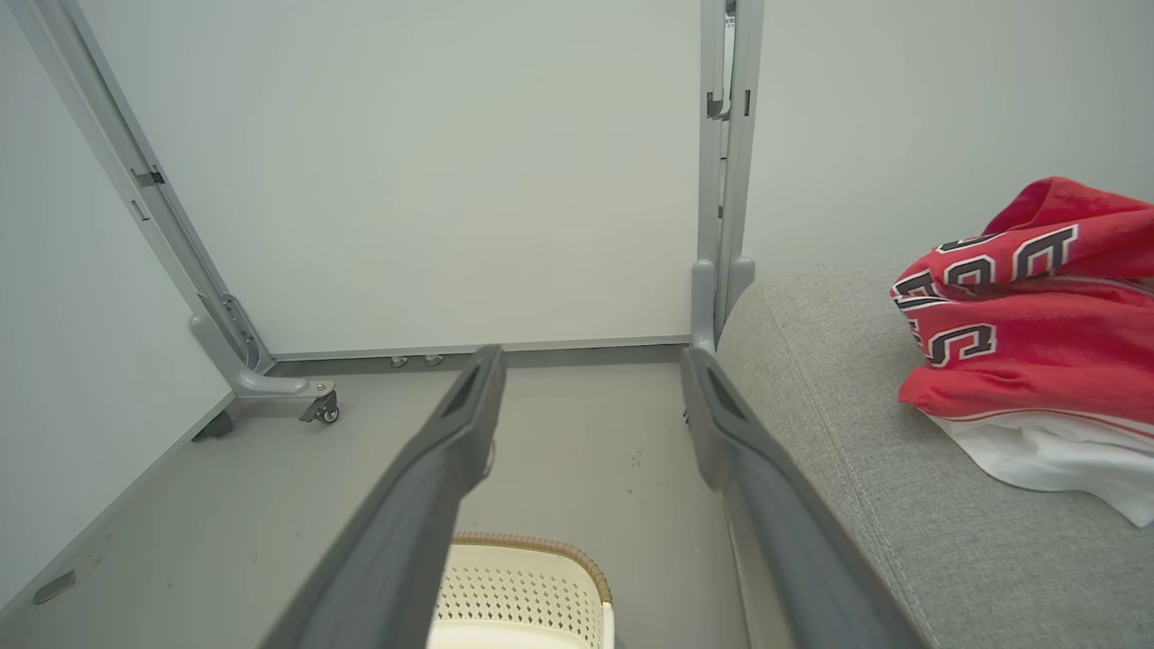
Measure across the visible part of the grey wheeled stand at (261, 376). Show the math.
Actual size: about 28.2 cm
Opposite edges: (201, 344), (337, 417)
Size in the image = sqrt((337 - 201)^2 + (417 - 344)^2) = 154 px
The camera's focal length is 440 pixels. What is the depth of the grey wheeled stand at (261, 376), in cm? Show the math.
Distance from the camera = focal length * actual size / size in the image = 440 * 28.2 / 154 = 80.6 cm
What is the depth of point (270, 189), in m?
0.780
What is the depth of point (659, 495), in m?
0.654
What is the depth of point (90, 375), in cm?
63.6
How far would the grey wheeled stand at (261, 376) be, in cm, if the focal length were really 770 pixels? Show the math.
Distance from the camera = focal length * actual size / size in the image = 770 * 28.2 / 154 = 141.0 cm
